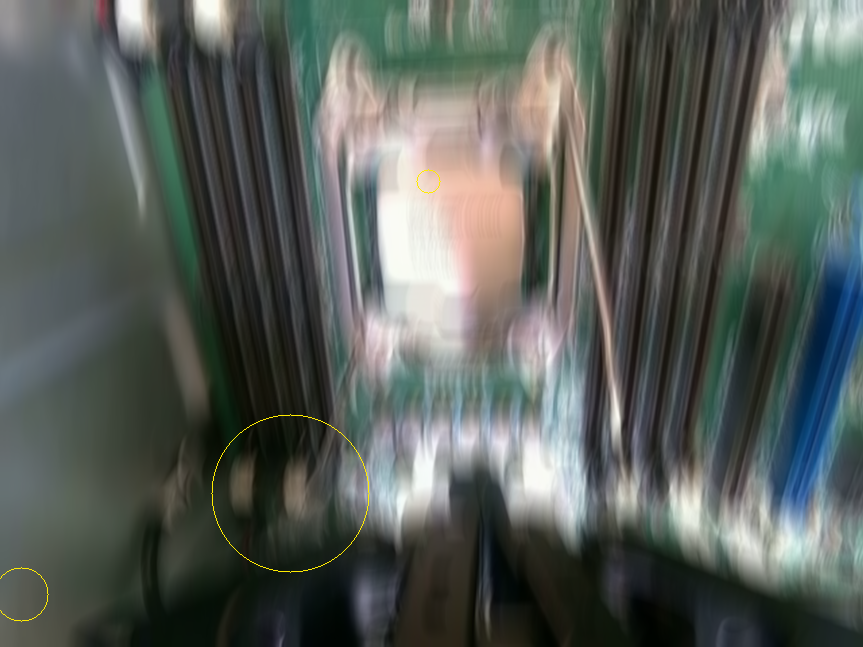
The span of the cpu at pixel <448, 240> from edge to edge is 4cm.
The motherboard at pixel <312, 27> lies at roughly 15cm from the camera.
